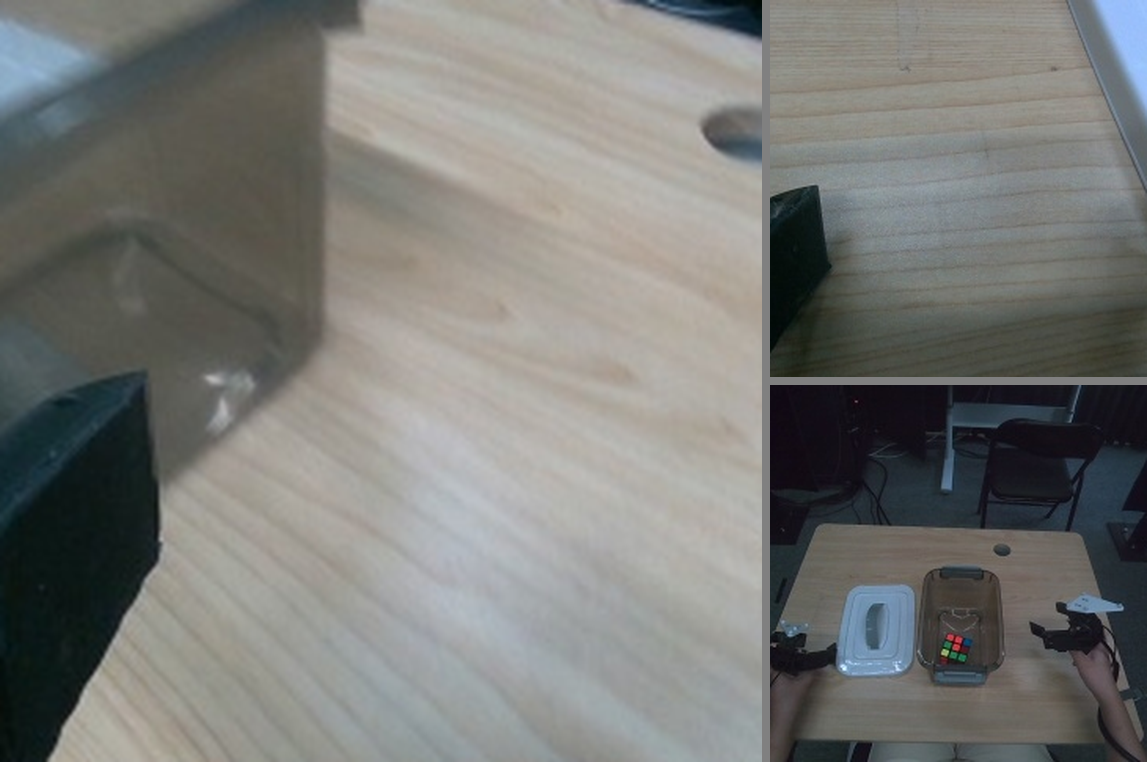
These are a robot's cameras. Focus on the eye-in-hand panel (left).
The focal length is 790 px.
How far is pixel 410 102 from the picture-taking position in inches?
14.68

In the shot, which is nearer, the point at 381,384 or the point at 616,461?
the point at 616,461

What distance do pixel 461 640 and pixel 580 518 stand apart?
50 mm

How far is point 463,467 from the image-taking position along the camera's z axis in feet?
0.772

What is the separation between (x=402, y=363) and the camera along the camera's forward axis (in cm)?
26.3

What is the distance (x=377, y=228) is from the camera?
0.311 metres

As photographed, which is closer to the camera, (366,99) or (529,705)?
(529,705)

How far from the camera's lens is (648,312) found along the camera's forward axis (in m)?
0.275

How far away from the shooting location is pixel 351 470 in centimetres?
23.6

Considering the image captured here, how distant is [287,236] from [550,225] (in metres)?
0.129

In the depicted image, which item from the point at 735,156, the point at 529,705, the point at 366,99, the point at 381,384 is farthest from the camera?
the point at 366,99

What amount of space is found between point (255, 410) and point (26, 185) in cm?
11.4

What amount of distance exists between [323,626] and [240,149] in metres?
0.122

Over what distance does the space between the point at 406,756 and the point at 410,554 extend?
2.08 inches

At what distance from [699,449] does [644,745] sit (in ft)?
0.299

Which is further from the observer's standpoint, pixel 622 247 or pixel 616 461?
pixel 622 247

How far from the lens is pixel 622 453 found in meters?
0.236

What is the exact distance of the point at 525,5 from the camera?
43.6 centimetres

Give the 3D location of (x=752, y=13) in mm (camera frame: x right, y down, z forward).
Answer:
(823, -815, 1716)

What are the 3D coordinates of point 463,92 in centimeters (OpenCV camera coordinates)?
(4.0, -13.9, 37.8)

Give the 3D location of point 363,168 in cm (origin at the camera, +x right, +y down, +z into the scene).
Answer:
(-0.8, -9.2, 33.9)

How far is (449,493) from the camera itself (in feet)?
0.751

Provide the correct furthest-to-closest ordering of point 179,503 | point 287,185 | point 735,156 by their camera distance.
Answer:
point 735,156 → point 179,503 → point 287,185
